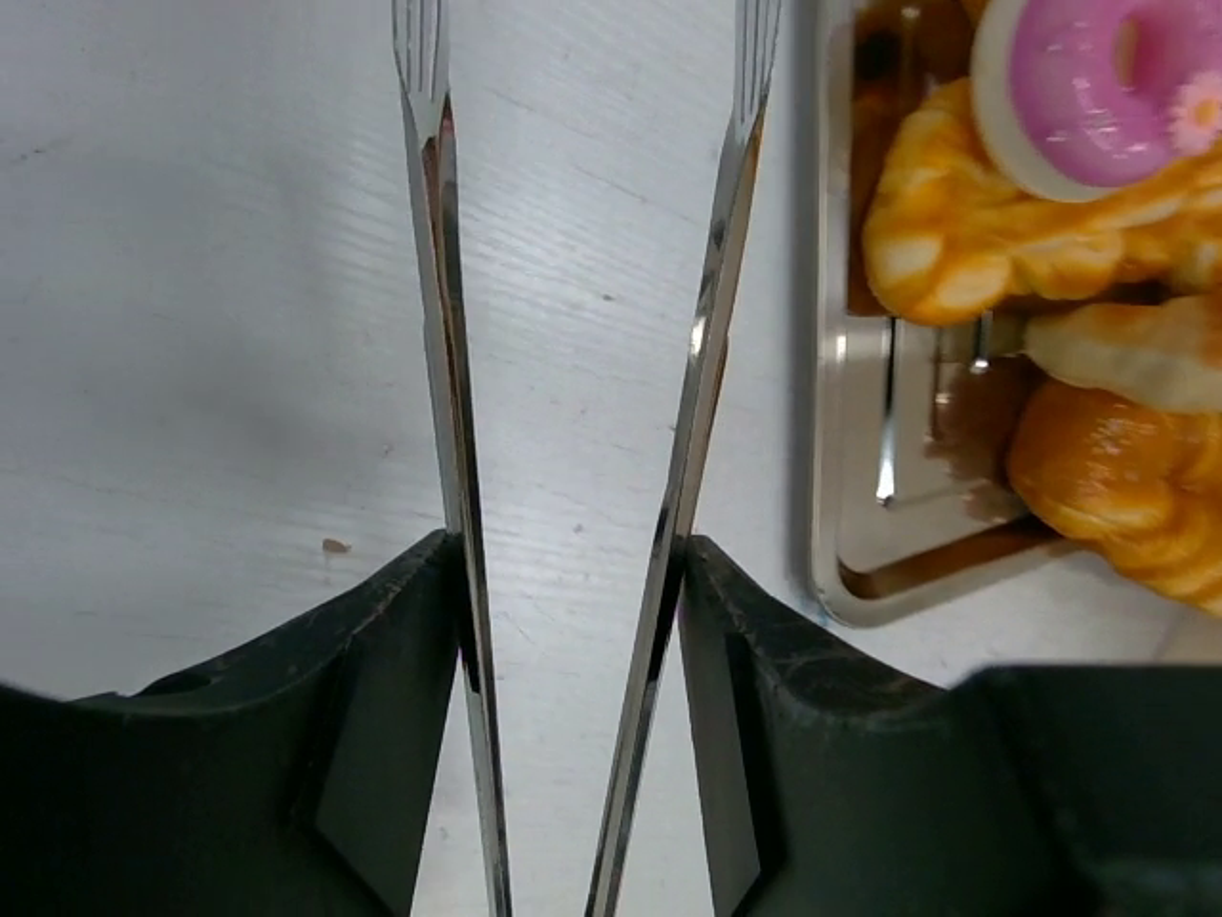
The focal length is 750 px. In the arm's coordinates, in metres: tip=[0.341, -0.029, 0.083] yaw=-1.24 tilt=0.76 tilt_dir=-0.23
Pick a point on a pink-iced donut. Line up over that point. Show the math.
Pink-iced donut: pixel (1075, 132)
Where the gripper would land: (469, 471)
Error right in the image ≈ 0.144 m
Error up in the image ≈ 0.088 m
Image right, in the arm's axes = (cos(yaw), sin(yaw)) = (cos(-1.24), sin(-1.24)) = (0.325, -0.946)
Image up, in the arm's axes = (-sin(yaw), cos(yaw)) = (0.946, 0.325)
Move = error right · image right + error up · image up = 0.144 · (0.325, -0.946) + 0.088 · (0.946, 0.325) = (0.130, -0.108) m
Target = tip + move = (0.341, -0.029) + (0.130, -0.108) = (0.471, -0.137) m
Length of the move = √(0.130² + (-0.108)²) = 0.169 m
Lined up before the move (within 0.02 m)? 0.169 ≥ 0.02, so no
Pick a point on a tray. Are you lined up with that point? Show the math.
Tray: pixel (919, 524)
Where the gripper would land: (469, 471)
Error right in the image ≈ 0.182 m
Error up in the image ≈ -0.045 m
Image right, in the arm's axes = (cos(yaw), sin(yaw)) = (cos(-1.24), sin(-1.24)) = (0.325, -0.946)
Image up, in the arm's axes = (-sin(yaw), cos(yaw)) = (0.946, 0.325)
Move = error right · image right + error up · image up = 0.182 · (0.325, -0.946) + (-0.045) · (0.946, 0.325) = (0.017, -0.187) m
Target = tip + move = (0.341, -0.029) + (0.017, -0.187) = (0.358, -0.216) m
Length of the move = √(0.017² + (-0.187)²) = 0.188 m
Lined up (within 0.02 m)? 0.188 ≥ 0.02, so no
